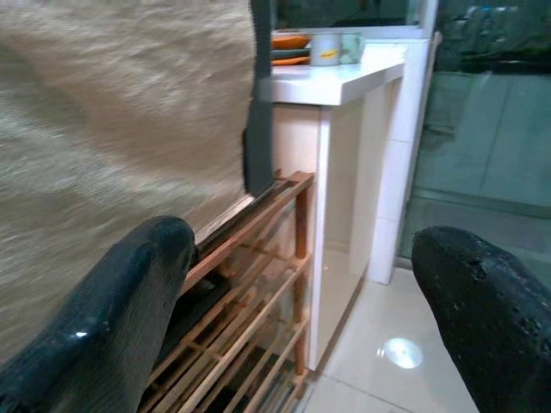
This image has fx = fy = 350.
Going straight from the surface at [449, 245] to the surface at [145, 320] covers 7.0 cm.
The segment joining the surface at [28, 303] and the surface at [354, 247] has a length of 85.1 cm.
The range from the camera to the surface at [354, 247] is 99.3 cm.
